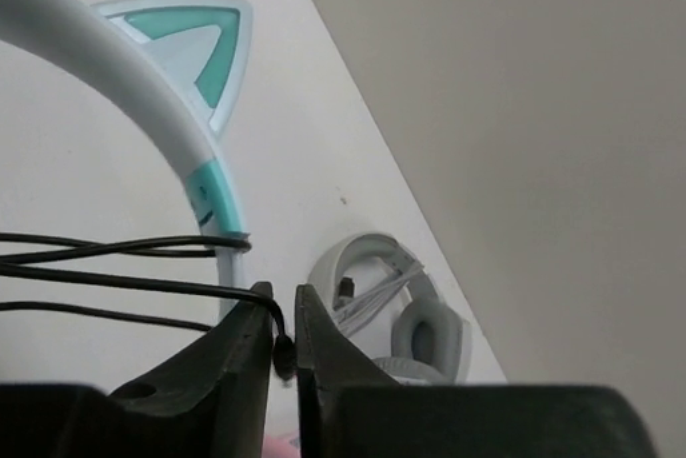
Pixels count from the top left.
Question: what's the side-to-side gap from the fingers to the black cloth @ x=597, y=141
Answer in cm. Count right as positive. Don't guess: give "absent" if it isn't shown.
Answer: absent

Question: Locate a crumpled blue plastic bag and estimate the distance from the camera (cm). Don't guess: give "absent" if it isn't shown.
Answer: absent

